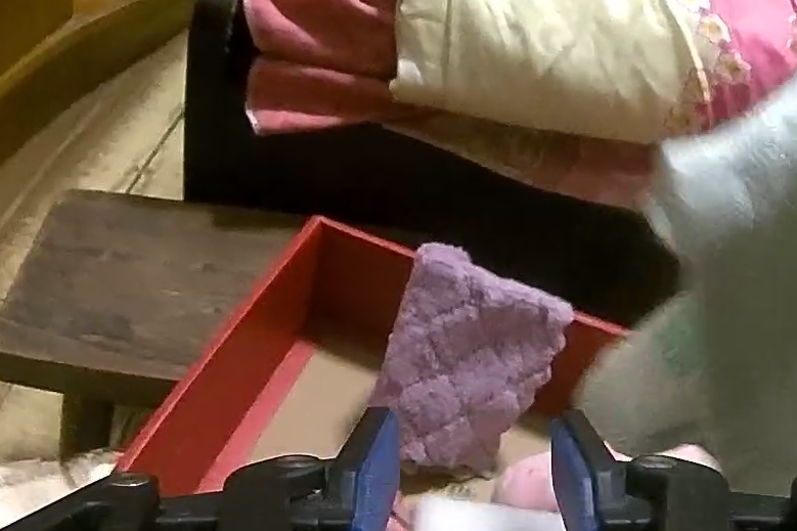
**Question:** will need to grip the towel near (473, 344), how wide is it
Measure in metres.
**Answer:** 0.072 metres

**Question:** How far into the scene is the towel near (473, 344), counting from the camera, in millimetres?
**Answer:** 341 millimetres

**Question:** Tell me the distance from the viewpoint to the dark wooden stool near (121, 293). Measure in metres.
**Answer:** 0.413 metres

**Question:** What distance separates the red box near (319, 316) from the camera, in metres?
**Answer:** 0.412 metres

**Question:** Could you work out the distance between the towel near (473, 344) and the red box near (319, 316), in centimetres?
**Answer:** 11.1 centimetres

